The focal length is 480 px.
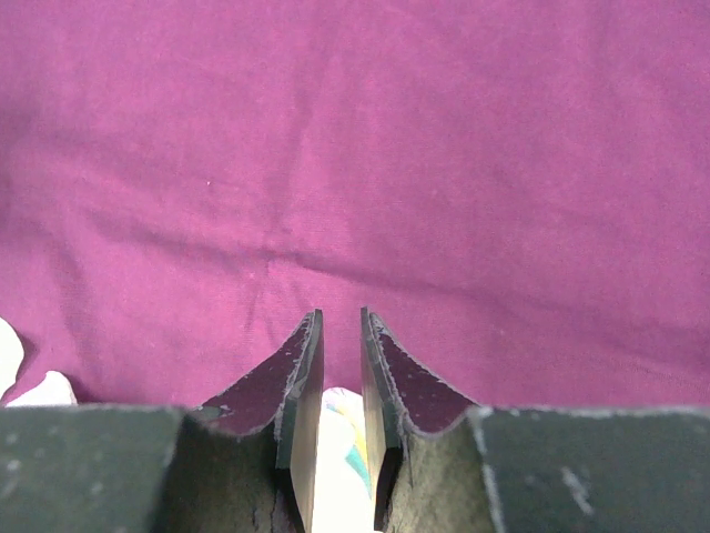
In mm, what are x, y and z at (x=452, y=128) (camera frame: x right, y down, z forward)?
(53, -75, 261)

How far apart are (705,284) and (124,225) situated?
31.1 centimetres

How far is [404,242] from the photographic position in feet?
0.841

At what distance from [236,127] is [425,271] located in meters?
0.139

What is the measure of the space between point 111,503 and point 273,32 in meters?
0.301

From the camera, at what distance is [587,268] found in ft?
0.791

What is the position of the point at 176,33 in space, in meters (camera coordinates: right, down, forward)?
(-0.111, -0.145, 0.296)

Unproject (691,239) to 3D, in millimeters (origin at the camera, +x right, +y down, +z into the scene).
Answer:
(165, -13, 236)

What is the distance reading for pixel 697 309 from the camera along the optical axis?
23.1cm

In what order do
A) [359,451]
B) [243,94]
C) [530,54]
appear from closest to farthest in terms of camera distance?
[359,451] < [530,54] < [243,94]

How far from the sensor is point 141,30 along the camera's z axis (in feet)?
0.985

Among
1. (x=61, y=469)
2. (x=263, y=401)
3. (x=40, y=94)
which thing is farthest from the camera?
(x=40, y=94)

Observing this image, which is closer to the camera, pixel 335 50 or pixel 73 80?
pixel 335 50

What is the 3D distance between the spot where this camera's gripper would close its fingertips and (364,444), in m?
0.108

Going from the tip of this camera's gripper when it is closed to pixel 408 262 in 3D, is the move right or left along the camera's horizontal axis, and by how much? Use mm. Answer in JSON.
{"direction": "right", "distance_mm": 33}

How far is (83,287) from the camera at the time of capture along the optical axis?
0.919 feet

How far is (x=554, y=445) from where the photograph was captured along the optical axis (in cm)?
3.2

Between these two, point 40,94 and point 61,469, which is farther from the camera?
point 40,94

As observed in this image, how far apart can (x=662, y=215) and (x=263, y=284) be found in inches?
8.18

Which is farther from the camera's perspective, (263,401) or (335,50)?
(335,50)

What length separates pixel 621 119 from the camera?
249 millimetres

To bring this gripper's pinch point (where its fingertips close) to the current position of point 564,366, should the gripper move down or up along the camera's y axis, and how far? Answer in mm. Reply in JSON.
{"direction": "down", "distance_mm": 32}

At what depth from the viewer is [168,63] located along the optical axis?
0.963 feet

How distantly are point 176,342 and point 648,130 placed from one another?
0.275 metres

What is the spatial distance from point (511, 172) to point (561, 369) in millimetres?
103

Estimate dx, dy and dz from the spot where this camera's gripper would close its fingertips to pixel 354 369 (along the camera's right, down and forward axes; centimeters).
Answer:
(0.4, 3.6, 10.1)

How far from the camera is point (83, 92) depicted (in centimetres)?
30.0
